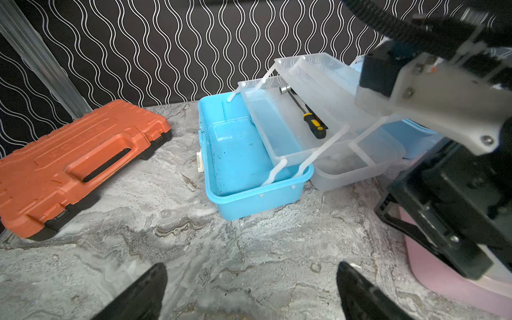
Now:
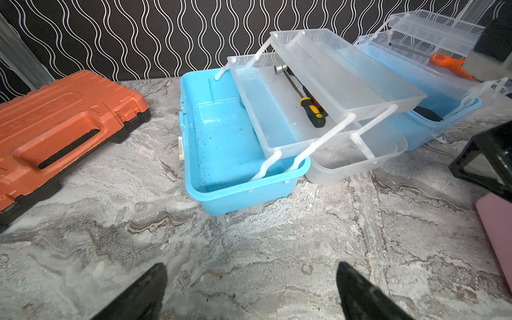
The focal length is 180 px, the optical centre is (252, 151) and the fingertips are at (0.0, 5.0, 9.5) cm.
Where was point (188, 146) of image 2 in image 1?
[207, 159]
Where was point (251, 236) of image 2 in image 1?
[263, 239]
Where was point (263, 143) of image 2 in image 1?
[271, 153]
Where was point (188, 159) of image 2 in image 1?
[207, 170]
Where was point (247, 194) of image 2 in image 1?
[258, 199]
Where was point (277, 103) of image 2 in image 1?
[283, 119]
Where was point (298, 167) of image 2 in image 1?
[303, 173]
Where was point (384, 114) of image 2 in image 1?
[376, 124]
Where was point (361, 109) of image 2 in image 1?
[355, 120]
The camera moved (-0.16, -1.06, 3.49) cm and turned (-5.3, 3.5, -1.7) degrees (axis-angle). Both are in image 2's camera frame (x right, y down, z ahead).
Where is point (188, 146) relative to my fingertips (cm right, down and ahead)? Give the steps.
In image 1: (207, 159)
Lens distortion: small
Without the rotation = (207, 159) rotated by (5.3, -3.5, 1.7) degrees = (195, 141)
Shift in x = 195 - 188 = 7 px, too small to triangulate
Depth ≈ 23.6 cm
Right of the camera = (x - centre x) · depth / focal length = (188 - 252) · 23.6 / 180 = -8.4 cm
Down from the camera = (y - centre y) · depth / focal length = (146 - 151) · 23.6 / 180 = -0.7 cm
From the fingertips = (right, down, depth) - fingertips = (-8.4, -0.7, 23.6) - (0.0, 5.0, 9.5) = (-8.4, -5.7, 14.1) cm
Is that point where the fingertips would close? no
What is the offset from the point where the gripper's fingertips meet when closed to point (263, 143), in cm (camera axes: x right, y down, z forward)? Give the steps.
In image 1: (271, 153)
Lens distortion: small
Without the rotation = (271, 153) rotated by (5.3, -3.5, 1.7) degrees = (260, 137)
Shift in y = 137 - 143 = -6 px, too small to triangulate
Depth ≈ 20.9 cm
Right of the camera = (x - centre x) · depth / focal length = (263 - 252) · 20.9 / 180 = 1.3 cm
Down from the camera = (y - centre y) · depth / focal length = (143 - 151) · 20.9 / 180 = -0.9 cm
From the fingertips = (right, down, depth) - fingertips = (1.3, -0.9, 20.9) - (0.0, 5.0, 9.5) = (1.3, -5.9, 11.4) cm
Is that point where the fingertips would close? no
